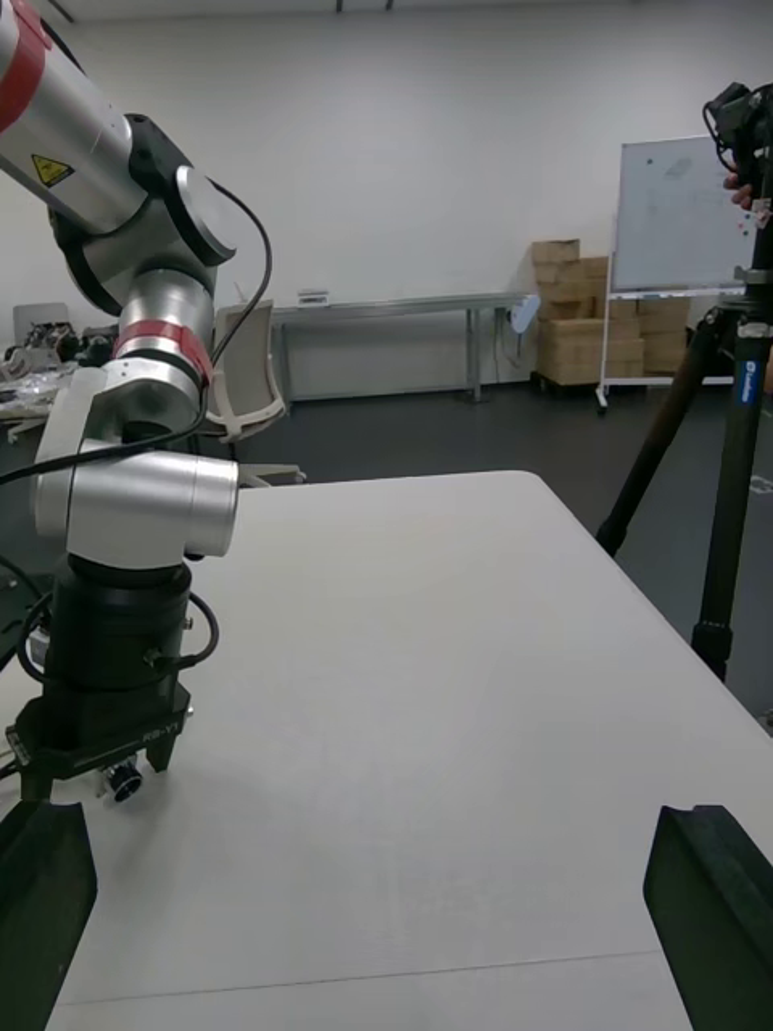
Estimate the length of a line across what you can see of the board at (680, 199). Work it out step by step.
True size ≈ 92.7 cm
Opposite edges: (679, 141), (684, 289)
Size in pixels = sqrt((684 - 679)^2 + (289 - 141)^2) = 148 px
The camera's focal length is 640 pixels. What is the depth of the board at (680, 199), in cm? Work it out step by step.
Distance = focal length * true size / size in pixels = 640 * 92.7 / 148 = 400.9 cm
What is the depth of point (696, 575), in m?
2.463
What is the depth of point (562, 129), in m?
4.728
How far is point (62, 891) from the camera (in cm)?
8.7
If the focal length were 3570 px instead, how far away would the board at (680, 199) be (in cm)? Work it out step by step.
Distance = focal length * true size / size in pixels = 3570 * 92.7 / 148 = 2236.1 cm
